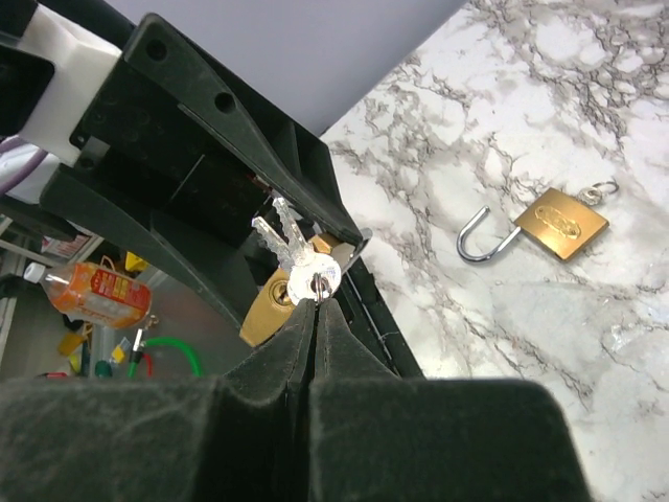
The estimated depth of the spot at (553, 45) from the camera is 0.494 meters.
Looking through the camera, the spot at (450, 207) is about 0.483 meters away.
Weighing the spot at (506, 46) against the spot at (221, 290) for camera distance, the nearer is the spot at (221, 290).
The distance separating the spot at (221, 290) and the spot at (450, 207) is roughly 0.357 meters.
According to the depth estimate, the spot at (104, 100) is 0.177 meters from the camera.
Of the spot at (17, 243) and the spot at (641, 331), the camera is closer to the spot at (641, 331).
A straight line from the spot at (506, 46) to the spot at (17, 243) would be 2.554 meters long.
